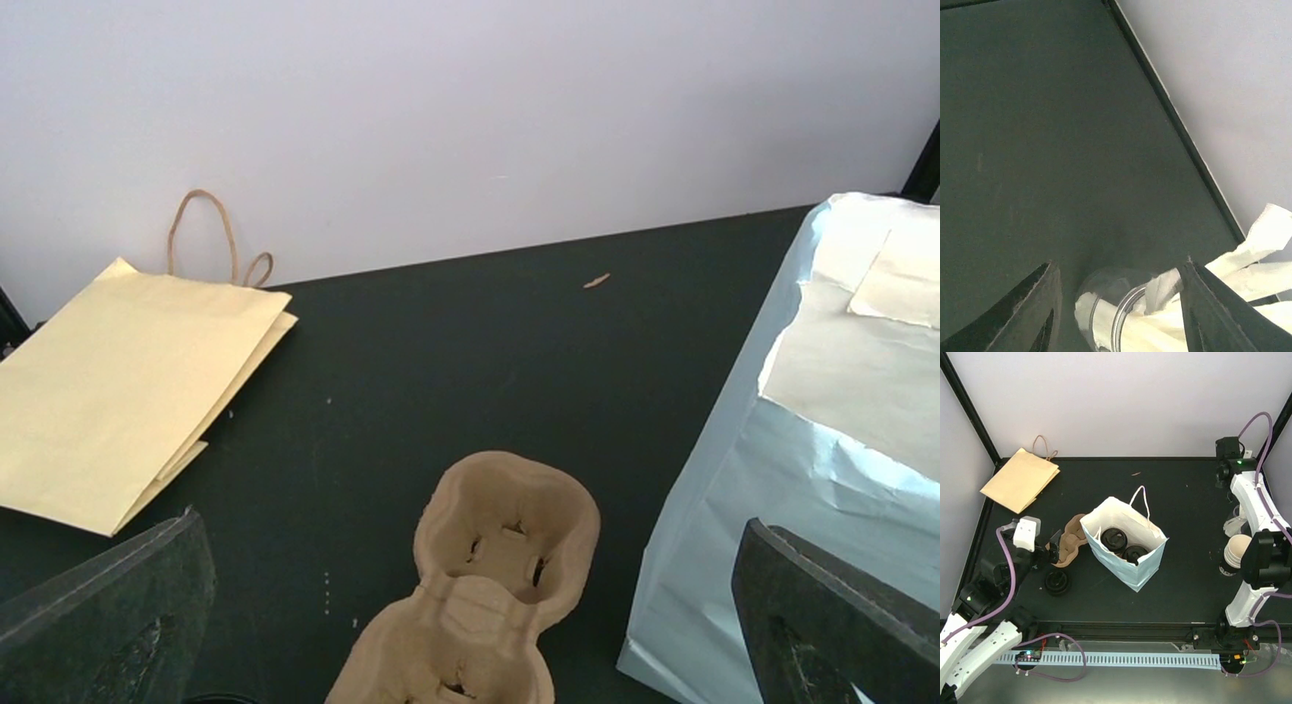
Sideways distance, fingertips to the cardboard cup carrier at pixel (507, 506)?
2.0 cm to the right
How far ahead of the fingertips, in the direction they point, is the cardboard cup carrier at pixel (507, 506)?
23.7 cm
